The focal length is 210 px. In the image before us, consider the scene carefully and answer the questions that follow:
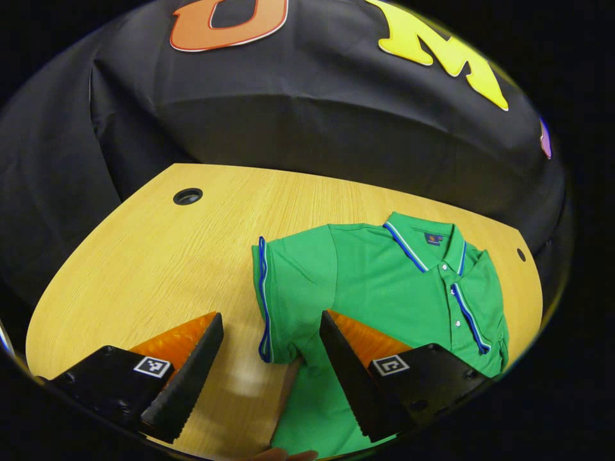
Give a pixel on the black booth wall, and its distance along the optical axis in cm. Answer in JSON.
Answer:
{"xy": [282, 121], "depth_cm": 33.1}

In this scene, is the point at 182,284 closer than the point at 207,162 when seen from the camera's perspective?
Yes

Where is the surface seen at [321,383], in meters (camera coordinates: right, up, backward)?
(0.019, -0.143, -0.124)

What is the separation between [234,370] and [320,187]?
0.35 m

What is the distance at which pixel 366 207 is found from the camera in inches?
13.49

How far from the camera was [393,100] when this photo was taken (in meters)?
0.27

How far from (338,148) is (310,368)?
38.8cm

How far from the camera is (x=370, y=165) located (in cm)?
38.1

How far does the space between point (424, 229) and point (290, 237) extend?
8.86 inches

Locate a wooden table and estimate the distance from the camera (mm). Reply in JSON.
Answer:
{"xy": [155, 256], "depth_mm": 201}

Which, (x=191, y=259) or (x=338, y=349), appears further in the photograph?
(x=191, y=259)

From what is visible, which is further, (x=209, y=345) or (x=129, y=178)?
(x=129, y=178)

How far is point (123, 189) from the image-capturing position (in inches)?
16.74

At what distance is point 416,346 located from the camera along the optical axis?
0.508ft

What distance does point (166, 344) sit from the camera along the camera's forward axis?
78 millimetres

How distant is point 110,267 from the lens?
0.549 feet

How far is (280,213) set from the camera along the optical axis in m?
0.30

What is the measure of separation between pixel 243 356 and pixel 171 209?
0.27 metres

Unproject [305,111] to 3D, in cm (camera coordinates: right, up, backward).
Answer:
(0.7, 24.5, -31.3)
